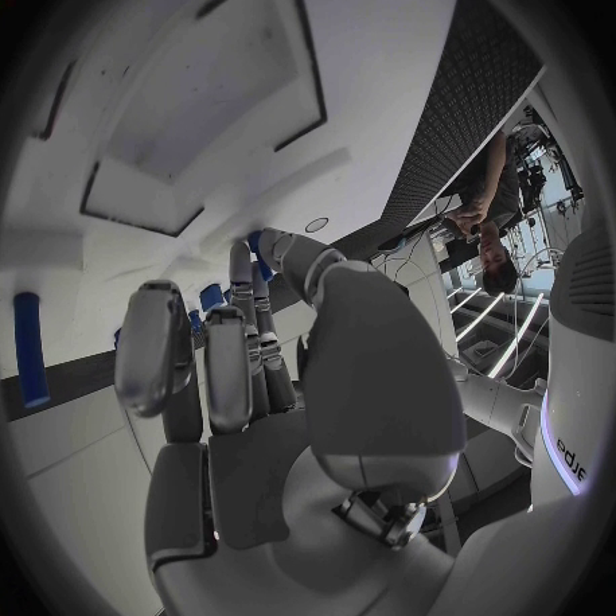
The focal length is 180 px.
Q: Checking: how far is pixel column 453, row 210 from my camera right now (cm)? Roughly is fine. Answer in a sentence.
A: From the lens, pixel column 453, row 210 is about 59 cm away.
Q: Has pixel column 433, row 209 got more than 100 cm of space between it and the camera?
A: no
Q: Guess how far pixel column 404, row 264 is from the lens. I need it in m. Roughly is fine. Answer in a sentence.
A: Relative to the camera, pixel column 404, row 264 sits at a depth of 1.09 m.
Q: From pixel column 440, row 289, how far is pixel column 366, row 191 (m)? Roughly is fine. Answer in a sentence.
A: From pixel column 440, row 289 to pixel column 366, row 191 it is 1.32 m.
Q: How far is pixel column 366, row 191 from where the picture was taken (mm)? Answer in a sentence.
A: Seen from the camera, pixel column 366, row 191 lies at a depth of 142 mm.
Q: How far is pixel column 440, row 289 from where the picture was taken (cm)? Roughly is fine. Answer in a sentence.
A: Measured from the camera, pixel column 440, row 289 is 110 cm away.
